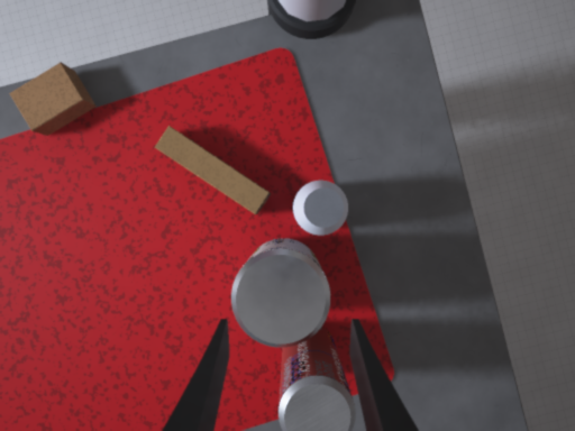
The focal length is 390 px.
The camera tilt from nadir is 1 degree.
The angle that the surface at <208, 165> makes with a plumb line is 90 degrees.
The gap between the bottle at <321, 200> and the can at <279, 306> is 1.5 centimeters.
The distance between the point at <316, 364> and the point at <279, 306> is 5.0 centimeters.
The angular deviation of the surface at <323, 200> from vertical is 90 degrees.
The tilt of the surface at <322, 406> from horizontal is 0 degrees.
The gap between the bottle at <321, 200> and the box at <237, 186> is 2.4 centimeters.
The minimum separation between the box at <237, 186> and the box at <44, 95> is 8.2 centimeters.
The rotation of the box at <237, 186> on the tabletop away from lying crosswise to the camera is 34 degrees.
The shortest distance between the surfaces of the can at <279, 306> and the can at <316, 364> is 1.5 centimeters.
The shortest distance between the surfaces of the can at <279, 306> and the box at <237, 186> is 2.9 centimeters.
